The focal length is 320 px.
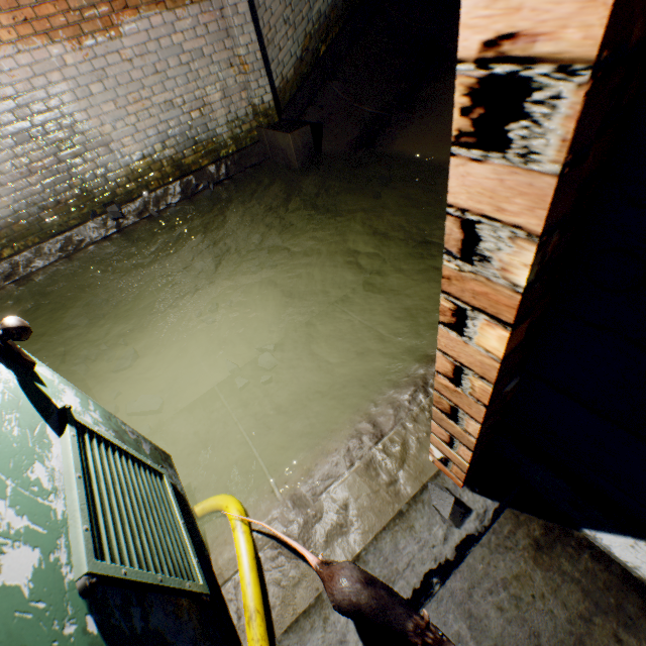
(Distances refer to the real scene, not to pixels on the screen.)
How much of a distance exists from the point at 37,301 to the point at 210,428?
3.11 meters

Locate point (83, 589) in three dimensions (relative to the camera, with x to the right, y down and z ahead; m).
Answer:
(-0.55, 0.61, 0.74)

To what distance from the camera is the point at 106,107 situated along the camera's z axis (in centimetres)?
371

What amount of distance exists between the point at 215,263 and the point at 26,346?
77.9 inches

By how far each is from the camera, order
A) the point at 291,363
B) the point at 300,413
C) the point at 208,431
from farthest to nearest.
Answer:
the point at 291,363 > the point at 208,431 > the point at 300,413

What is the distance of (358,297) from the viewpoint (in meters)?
2.95

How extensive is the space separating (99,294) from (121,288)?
261mm

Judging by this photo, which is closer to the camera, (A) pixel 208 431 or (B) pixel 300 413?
(B) pixel 300 413

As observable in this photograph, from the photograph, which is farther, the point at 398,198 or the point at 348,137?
the point at 348,137

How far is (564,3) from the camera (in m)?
0.35

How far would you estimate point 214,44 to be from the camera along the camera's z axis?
4.03 m

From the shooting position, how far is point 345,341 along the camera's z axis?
2586 mm

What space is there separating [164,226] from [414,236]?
3259 mm

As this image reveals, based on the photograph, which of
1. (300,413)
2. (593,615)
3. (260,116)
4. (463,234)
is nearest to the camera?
(463,234)

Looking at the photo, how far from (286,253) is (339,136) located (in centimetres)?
214

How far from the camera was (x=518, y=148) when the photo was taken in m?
0.47

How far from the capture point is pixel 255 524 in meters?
1.53

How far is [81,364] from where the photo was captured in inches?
127

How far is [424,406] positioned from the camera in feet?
5.74

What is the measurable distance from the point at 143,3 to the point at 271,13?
1578 millimetres

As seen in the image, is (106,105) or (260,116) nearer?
(106,105)

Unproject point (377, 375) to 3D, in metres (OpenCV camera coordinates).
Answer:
(0.36, 0.35, 2.14)

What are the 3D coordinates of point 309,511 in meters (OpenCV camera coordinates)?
(-0.06, 0.88, 1.51)
